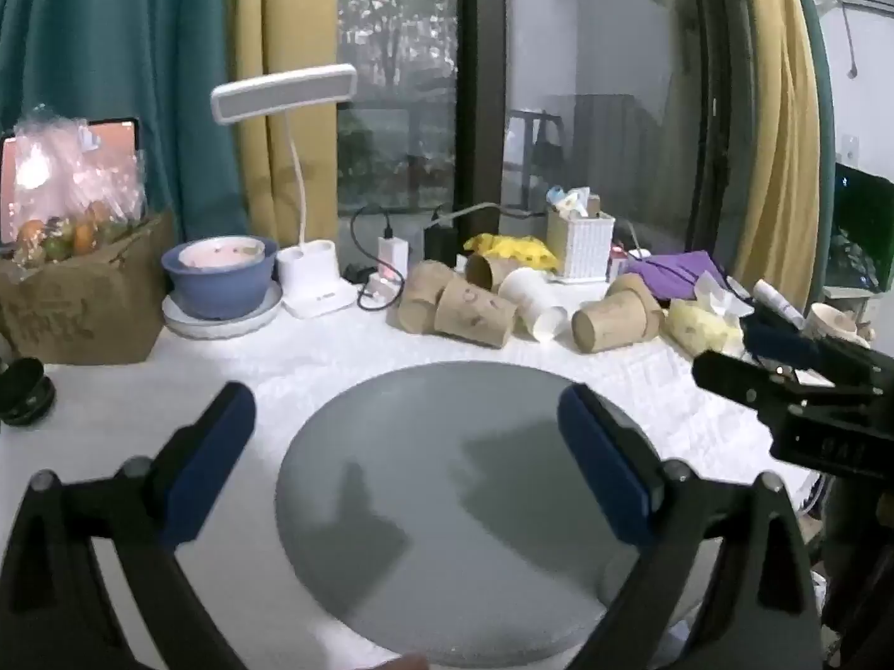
For the brown paper cup at (477, 316), is its width over 10 cm?
Answer:
no
The white basket and the plate at (183, 324): which of them is farther from the lens?
Answer:
The white basket lies farther out.
Can you tell me whether the brown paper cup at (477, 316) or the white desk lamp is closer to the camera?
Answer:
the brown paper cup
What's the real length of the brown paper cup at (477, 316), longest dimension?
Answer:
It's 9.0 cm long.
